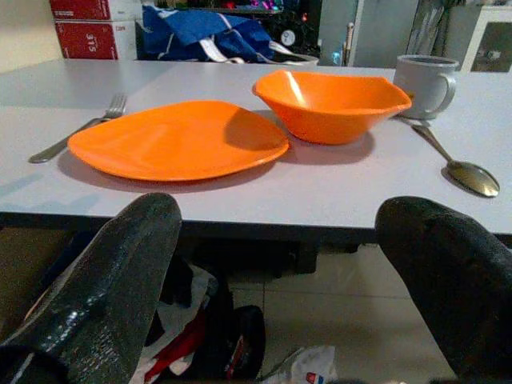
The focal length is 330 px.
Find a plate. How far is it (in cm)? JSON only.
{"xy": [190, 140], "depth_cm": 37.0}
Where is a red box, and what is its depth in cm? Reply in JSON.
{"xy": [84, 39], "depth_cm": 84.1}
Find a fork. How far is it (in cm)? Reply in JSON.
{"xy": [114, 111], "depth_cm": 43.3}
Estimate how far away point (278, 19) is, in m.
1.08
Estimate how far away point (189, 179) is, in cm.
27.1
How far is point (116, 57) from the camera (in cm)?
86.1
